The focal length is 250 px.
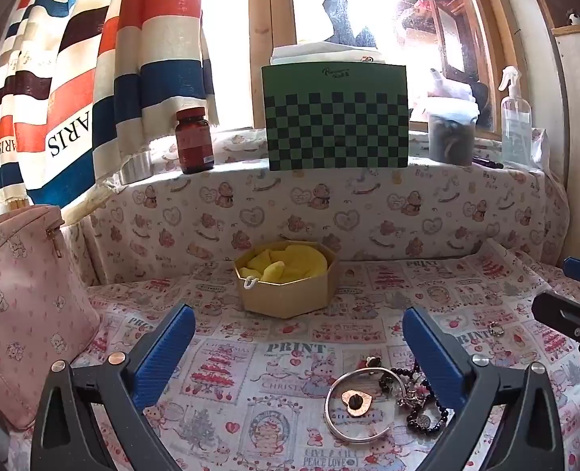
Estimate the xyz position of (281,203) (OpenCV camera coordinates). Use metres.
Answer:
(-0.011, -0.044, 0.336)

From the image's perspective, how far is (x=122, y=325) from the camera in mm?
235

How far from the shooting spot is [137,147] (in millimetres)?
276

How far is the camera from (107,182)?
29.6 cm

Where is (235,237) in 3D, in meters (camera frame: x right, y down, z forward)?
(-0.083, 0.003, 0.364)

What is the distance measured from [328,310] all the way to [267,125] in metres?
0.224

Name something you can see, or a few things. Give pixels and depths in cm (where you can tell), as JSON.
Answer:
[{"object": "red jar", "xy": [194, 141], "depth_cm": 33.1}, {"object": "dark tub", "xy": [451, 137], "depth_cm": 29.4}, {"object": "pink bag", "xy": [21, 307]}, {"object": "gold octagonal box", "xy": [286, 292], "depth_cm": 23.8}, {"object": "green checkered box", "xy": [336, 115], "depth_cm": 25.8}, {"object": "spray bottle", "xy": [514, 127]}]

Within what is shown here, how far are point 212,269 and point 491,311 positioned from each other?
15.45 inches

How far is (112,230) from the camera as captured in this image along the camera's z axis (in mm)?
386

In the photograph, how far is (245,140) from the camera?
41.2 centimetres

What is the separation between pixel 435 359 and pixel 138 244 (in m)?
0.456

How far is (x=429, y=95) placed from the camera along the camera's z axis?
40.7 cm

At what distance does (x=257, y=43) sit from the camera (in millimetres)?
377

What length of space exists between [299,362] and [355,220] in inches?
8.41

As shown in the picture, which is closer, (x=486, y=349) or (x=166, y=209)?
(x=486, y=349)

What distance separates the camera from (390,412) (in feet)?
0.449

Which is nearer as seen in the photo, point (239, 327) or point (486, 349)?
point (486, 349)

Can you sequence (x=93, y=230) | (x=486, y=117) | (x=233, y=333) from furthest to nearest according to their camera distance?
(x=486, y=117) → (x=93, y=230) → (x=233, y=333)
